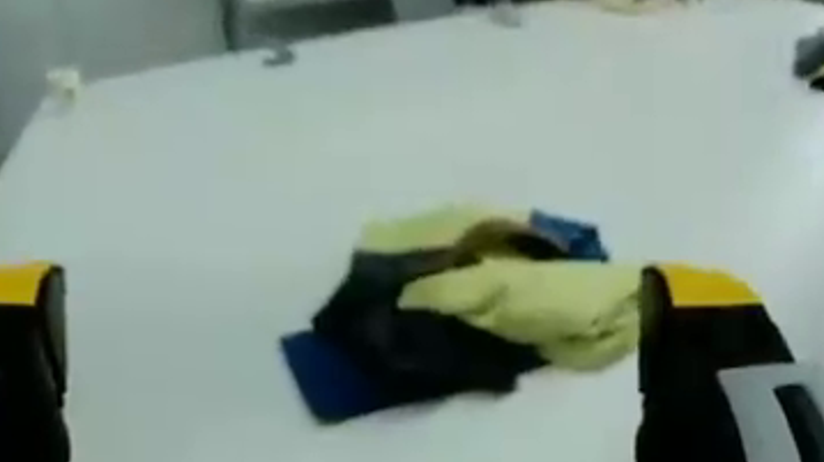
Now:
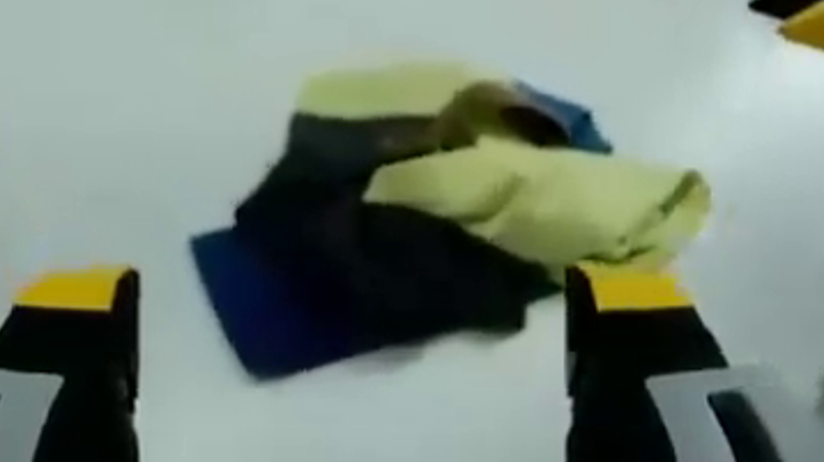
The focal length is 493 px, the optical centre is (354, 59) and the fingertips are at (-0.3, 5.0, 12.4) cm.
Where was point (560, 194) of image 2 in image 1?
[539, 294]
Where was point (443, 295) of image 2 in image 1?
[454, 366]
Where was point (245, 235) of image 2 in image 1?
[319, 334]
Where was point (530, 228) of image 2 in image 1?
[514, 319]
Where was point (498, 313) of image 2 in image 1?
[496, 380]
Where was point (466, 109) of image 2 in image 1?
[475, 239]
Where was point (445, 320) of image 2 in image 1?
[457, 384]
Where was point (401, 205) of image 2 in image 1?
[422, 308]
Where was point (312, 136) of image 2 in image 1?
[364, 266]
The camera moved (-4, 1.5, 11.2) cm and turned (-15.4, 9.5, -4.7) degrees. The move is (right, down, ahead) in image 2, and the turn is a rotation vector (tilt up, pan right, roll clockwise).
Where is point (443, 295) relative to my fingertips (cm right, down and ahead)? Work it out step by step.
In image 1: (454, 366)
Lens distortion: large, but it has little effect on this depth
With the camera's turn undone = (454, 366) rotated by (15.4, -9.5, 4.7) degrees = (347, 205)
Parallax in x = 347 - 443 = -96 px
Pixels from centre = 347 - 354 = -7 px
Depth = (focal length · move right - pixels from centre · move ahead) / parallax = (493 · (-4) - (-7) · 11.2) / (-96) = (-1972 - (-78.4)) / (-96) = -1893.6 / (-96) = 19.7 cm
Right of the camera ≈ 3.9 cm
Down from the camera ≈ 10.4 cm
From the fingertips = (right, down, depth) - fingertips = (3.9, 10.4, 19.7) - (-0.3, 5.0, 12.4) = (4.2, 5.4, 7.3) cm
Would the fingertips close on that exact spot? no
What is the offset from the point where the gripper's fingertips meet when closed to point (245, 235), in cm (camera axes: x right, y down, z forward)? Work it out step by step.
In image 1: (319, 334)
Lens distortion: too large to triangulate
Estimated depth ≈ 24.3 cm
Right of the camera ≈ -5.8 cm
Down from the camera ≈ 9.3 cm
From the fingertips = (right, down, depth) - fingertips = (-5.8, 9.3, 24.3) - (-0.3, 5.0, 12.4) = (-5.5, 4.3, 11.9) cm
Would the fingertips close on that exact spot? no
